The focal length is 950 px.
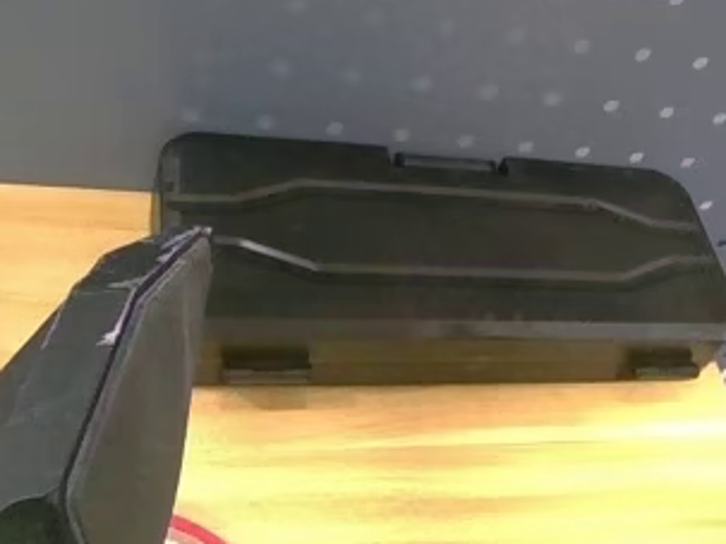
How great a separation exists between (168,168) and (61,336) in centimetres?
21.3

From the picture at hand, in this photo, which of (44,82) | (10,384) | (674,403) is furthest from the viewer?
(674,403)

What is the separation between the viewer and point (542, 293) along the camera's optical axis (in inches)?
12.61

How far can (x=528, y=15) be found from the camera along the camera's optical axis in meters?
0.292

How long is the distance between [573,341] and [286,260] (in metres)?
0.100

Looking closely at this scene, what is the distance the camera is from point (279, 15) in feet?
0.909

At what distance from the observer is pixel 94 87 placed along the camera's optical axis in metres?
0.288

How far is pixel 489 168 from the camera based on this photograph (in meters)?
0.344

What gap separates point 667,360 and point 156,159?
7.65 inches

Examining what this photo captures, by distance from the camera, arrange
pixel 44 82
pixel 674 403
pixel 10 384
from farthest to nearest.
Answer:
pixel 674 403 → pixel 44 82 → pixel 10 384

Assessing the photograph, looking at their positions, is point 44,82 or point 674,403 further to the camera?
point 674,403

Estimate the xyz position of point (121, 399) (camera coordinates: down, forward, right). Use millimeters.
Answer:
(12, 90, -22)

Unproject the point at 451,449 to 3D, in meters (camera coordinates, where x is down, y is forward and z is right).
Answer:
(0.057, 0.315, 0.029)

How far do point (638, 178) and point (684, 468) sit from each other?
0.111 meters

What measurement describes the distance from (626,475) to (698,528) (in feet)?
0.095

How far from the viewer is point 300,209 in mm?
309

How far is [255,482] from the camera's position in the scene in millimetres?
290

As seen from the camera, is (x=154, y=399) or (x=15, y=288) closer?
(x=154, y=399)

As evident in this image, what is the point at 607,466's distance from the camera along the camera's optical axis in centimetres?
32.9

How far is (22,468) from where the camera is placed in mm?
80

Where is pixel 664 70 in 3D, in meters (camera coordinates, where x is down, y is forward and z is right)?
(-0.070, 0.322, 0.105)

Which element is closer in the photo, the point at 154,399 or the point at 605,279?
the point at 154,399
